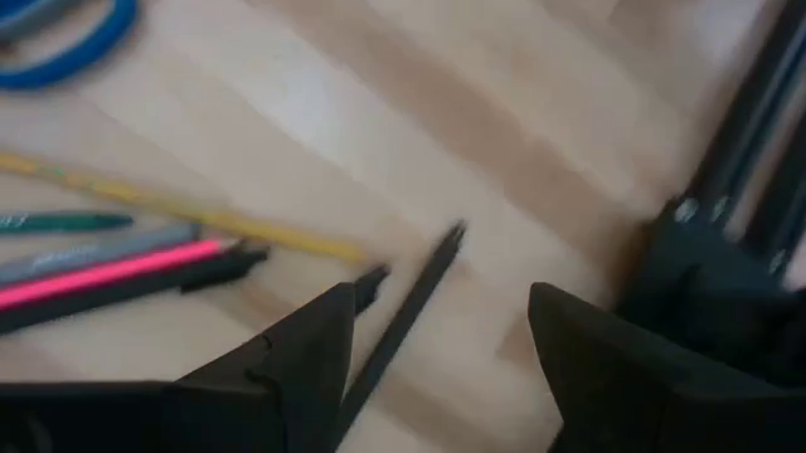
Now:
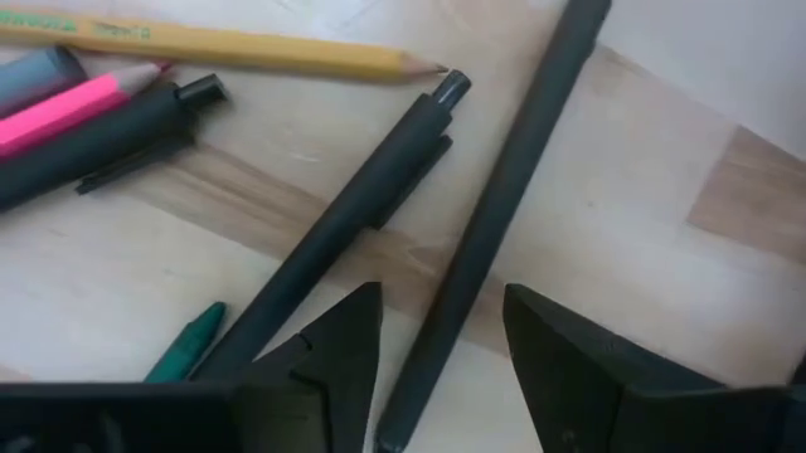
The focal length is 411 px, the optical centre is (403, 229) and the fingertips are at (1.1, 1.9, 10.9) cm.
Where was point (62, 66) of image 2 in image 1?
[194, 232]
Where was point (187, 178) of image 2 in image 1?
[238, 292]
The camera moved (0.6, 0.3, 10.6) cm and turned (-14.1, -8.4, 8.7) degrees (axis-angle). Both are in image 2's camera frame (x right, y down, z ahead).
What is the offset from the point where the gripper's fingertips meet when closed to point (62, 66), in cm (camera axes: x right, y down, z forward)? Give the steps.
In image 1: (194, 232)
Lens distortion: small
Corrected for the turn = (194, 232) rotated by (14.1, 8.4, -8.7) degrees = (257, 158)
Shift in x = 257 - 62 = 195 px
Pixels from centre = 257 - 403 = -146 px
Depth = (focal length * move right - pixels from centre * move ahead) / shift = (411 * 0.6 - (-146) * 10.6) / 195 = (246.6 - (-1547.6)) / 195 = 1794.2 / 195 = 9.2 cm
Right of the camera = (x - centre x) * depth / focal length = (62 - 403) * 9.2 / 411 = -7.6 cm
Down from the camera = (y - centre y) * depth / focal length = (66 - 229) * 9.2 / 411 = -3.6 cm
Offset = (right, down, depth) - fingertips = (-7.6, -3.6, 9.2) - (1.1, 1.9, 10.9) = (-8.7, -5.5, -1.7) cm
Between the fingers? no
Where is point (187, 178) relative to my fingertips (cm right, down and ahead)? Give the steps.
In image 1: (238, 292)
Lens distortion: small
Corrected for the turn = (238, 292) rotated by (14.1, 8.4, -8.7) degrees = (309, 208)
Shift in x = 309 - 187 = 122 px
Pixels from centre = 309 - 403 = -94 px
Depth = (focal length * move right - pixels from centre * move ahead) / shift = (411 * 0.6 - (-94) * 10.6) / 122 = (246.6 - (-996.4)) / 122 = 1243 / 122 = 10.2 cm
Right of the camera = (x - centre x) * depth / focal length = (187 - 403) * 10.2 / 411 = -5.4 cm
Down from the camera = (y - centre y) * depth / focal length = (178 - 229) * 10.2 / 411 = -1.3 cm
Offset = (right, down, depth) - fingertips = (-5.4, -1.3, 10.2) - (1.1, 1.9, 10.9) = (-6.5, -3.2, -0.7) cm
Between the fingers? no
